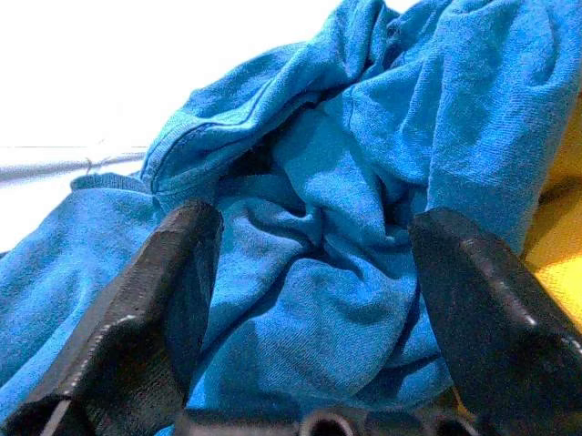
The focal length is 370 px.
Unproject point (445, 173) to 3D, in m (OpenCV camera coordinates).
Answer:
(0.043, -0.013, 0.104)

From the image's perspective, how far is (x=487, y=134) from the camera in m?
0.100

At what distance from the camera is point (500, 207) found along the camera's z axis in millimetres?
100

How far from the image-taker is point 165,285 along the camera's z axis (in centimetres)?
6.4

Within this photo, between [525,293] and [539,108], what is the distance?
5.6cm

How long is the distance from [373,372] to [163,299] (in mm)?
68

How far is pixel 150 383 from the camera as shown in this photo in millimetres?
64

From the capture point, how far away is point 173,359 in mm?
66

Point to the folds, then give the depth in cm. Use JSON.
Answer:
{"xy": [310, 265], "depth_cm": 12.5}

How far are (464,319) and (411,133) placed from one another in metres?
0.066

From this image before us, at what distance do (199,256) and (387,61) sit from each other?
12.8 cm

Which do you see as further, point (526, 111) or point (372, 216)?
point (372, 216)

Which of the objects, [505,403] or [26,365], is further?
[26,365]

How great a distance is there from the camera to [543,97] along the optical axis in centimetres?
9.3

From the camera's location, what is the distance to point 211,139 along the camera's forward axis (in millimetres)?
131

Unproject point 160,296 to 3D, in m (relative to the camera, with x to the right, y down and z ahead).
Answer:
(-0.022, 0.013, 0.062)

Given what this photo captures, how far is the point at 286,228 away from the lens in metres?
0.140

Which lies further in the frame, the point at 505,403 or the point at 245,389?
the point at 245,389
